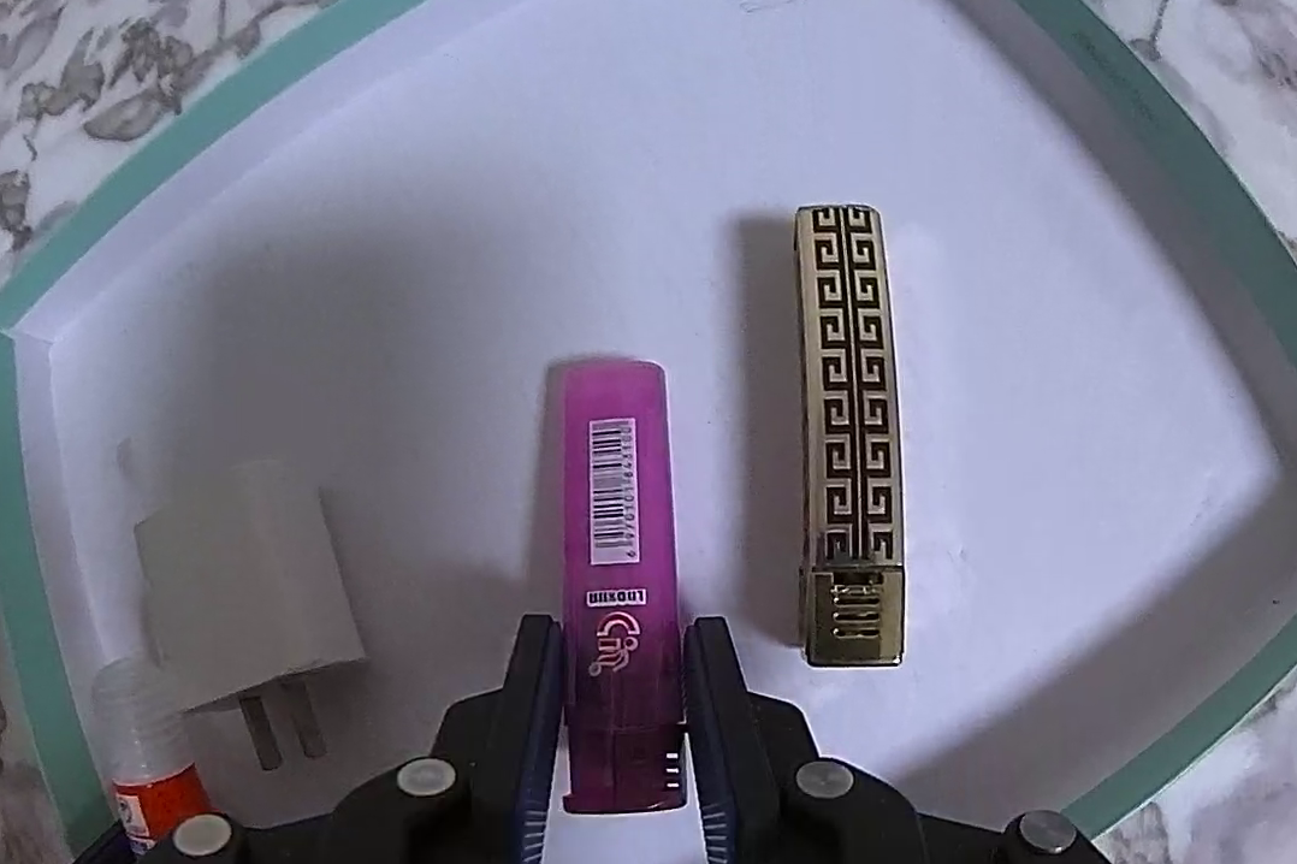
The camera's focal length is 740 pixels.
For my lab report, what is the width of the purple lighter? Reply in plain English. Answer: Width-wise, the purple lighter comes in at 1.9 centimetres.
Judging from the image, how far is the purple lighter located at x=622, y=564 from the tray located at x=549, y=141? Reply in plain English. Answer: As the crow flies, the purple lighter located at x=622, y=564 to the tray located at x=549, y=141 is 10.0 centimetres.
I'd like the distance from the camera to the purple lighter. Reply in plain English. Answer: The depth of the purple lighter is 12.2 centimetres.
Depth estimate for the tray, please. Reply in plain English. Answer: The tray lies at roughly 16.2 centimetres from the camera.
